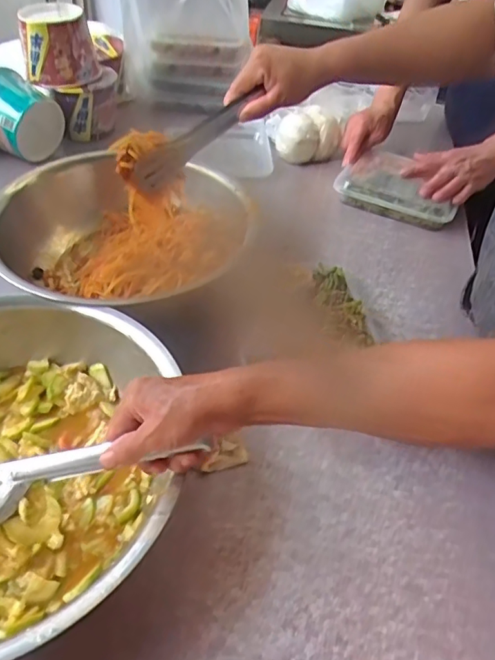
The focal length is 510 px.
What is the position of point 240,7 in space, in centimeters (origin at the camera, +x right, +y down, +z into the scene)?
(-1.4, -68.8, 107.5)

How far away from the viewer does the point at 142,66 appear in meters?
1.07

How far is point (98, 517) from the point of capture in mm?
481

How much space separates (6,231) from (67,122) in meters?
0.43

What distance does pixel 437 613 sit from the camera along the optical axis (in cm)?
46.6

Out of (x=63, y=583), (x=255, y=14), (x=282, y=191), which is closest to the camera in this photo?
(x=63, y=583)

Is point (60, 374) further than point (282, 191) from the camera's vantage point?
No

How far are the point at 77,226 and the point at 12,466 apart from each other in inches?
17.67

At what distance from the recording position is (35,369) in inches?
22.91

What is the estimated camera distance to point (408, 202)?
0.87 m

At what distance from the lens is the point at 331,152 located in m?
1.02

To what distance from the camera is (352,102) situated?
44.96 inches

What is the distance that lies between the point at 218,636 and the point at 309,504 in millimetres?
148

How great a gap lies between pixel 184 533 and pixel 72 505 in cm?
11.1

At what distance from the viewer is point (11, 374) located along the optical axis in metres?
0.58

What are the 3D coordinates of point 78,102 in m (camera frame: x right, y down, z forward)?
(-0.323, -0.436, 0.966)

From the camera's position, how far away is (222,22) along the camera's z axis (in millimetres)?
1049

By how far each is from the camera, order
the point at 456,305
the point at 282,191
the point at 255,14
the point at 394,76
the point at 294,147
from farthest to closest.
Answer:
the point at 255,14 → the point at 294,147 → the point at 282,191 → the point at 456,305 → the point at 394,76

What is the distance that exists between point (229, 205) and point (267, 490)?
408 millimetres

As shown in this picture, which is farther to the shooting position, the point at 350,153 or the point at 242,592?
the point at 350,153

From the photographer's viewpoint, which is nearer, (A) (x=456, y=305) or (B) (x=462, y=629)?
(B) (x=462, y=629)

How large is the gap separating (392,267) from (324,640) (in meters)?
0.54

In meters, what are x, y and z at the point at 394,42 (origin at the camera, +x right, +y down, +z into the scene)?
(0.169, -0.330, 0.582)
